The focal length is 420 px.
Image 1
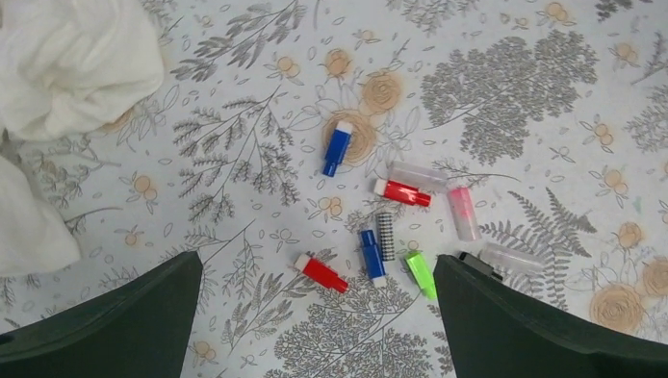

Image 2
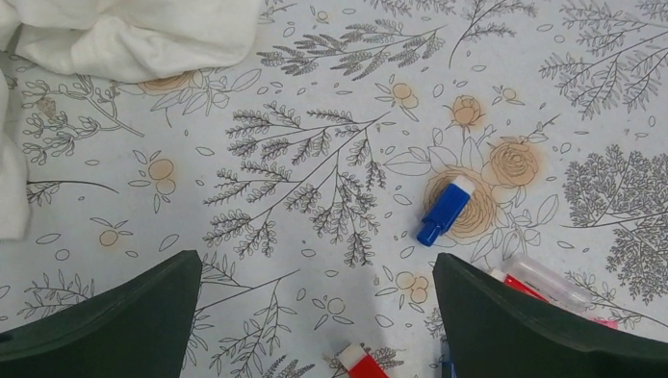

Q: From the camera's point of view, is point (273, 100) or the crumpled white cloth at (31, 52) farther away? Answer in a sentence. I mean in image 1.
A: Point (273, 100) is further away.
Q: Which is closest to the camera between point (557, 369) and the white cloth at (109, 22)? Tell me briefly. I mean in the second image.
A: Point (557, 369), I think.
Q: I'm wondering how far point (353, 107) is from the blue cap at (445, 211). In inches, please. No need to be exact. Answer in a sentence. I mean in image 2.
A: I get 3 inches.
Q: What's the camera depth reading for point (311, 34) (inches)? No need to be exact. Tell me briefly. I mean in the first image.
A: Somewhere near 12 inches.
